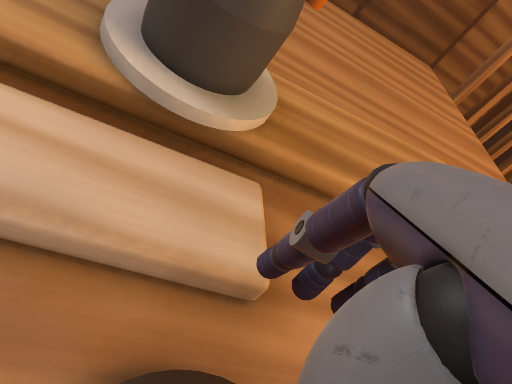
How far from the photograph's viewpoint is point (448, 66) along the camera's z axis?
6.685 feet

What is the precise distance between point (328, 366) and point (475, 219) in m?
0.04

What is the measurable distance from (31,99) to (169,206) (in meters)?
0.12

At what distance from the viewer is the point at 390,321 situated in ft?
0.25

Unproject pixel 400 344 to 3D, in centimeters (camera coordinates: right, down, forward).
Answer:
(2.6, 2.7, 7.4)

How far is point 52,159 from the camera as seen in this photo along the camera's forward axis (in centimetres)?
26.7

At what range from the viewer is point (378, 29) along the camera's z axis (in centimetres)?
188.3

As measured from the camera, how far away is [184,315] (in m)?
0.28

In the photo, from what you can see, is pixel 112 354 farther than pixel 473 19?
No

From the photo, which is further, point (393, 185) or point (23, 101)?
point (23, 101)

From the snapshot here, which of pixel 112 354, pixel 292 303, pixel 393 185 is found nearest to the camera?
pixel 393 185

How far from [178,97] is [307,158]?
14.9 cm

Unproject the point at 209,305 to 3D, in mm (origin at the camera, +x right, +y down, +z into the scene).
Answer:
(-33, 80, 294)

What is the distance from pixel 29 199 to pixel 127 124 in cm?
14.4

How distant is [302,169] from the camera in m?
0.43

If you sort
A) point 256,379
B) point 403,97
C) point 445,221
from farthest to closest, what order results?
point 403,97
point 256,379
point 445,221

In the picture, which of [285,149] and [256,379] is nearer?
[256,379]

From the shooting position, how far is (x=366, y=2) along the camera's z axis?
1798 millimetres

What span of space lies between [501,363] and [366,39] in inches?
41.86

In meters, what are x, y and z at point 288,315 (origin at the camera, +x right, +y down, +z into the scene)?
(0.026, 0.097, 0.326)

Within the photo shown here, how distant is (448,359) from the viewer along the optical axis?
7.2cm

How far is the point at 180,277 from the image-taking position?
28.0 cm

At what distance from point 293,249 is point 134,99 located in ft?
0.78
